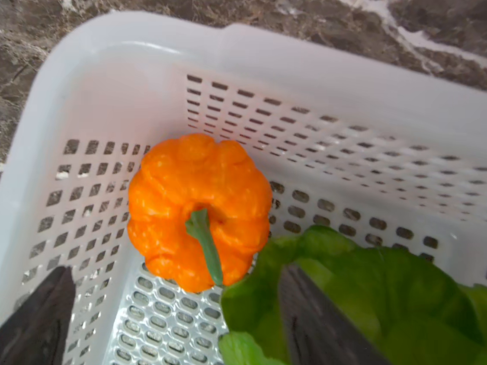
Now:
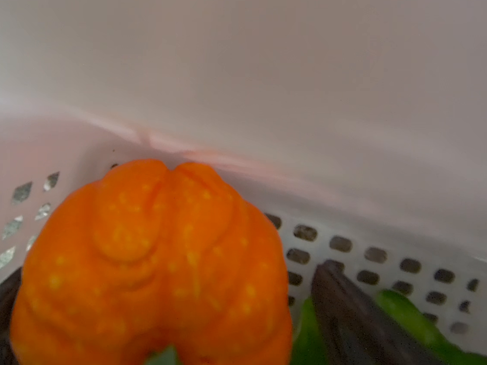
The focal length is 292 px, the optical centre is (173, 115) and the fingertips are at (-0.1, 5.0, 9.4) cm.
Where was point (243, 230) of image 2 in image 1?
[249, 165]
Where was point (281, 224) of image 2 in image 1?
[283, 189]
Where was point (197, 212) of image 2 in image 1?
[228, 151]
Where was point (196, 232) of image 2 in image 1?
[226, 157]
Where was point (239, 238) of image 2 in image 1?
[247, 167]
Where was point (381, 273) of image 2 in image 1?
[356, 228]
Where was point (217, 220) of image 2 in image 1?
[237, 156]
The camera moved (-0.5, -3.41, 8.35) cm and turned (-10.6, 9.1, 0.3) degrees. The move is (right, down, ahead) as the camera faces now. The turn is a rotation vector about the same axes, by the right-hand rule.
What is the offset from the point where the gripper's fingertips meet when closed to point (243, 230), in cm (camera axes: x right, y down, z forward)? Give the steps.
Same point in image 1: (249, 165)
Lens distortion: small
Without the rotation = (249, 165) rotated by (10.6, -9.1, -0.3) degrees = (200, 110)
Parallax in y = 110 − 230 = -120 px
Pixels from centre = 110 − 115 = -5 px
Depth = (focal length × move down − pixels from centre × move ahead) ÷ parallax = (292 × (-3.41) − (-5) × 8.35) ÷ (-120) = (-995.72 − (-41.75)) ÷ (-120) = -953.97 ÷ (-120) = 7.9 cm
Right of the camera ≈ 1.9 cm
Down from the camera ≈ 2.9 cm
Offset = (right, down, depth) − fingertips = (1.9, 2.9, 7.9) − (-0.1, 5.0, 9.4) = (2.0, -2.1, -1.5) cm
Between the fingers? no
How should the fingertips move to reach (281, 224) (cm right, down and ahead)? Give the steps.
Same point in image 1: (283, 189)
Lens distortion: small
Without the rotation = (283, 189) rotated by (10.6, -9.1, -0.3) degrees = (230, 131)
Parallax in y = 131 − 224 = -93 px
Pixels from centre = 131 − 115 = 16 px
Depth = (focal length × move down − pixels from centre × move ahead) ÷ parallax = (292 × (-3.41) − 16 × 8.35) ÷ (-93) = (-995.72 − 133.6) ÷ (-93) = -1129.32 ÷ (-93) = 12.1 cm
Right of the camera ≈ 4.5 cm
Down from the camera ≈ 4.3 cm
Offset = (right, down, depth) − fingertips = (4.5, 4.3, 12.1) − (-0.1, 5.0, 9.4) = (4.6, -0.7, 2.7) cm
Between the fingers? no
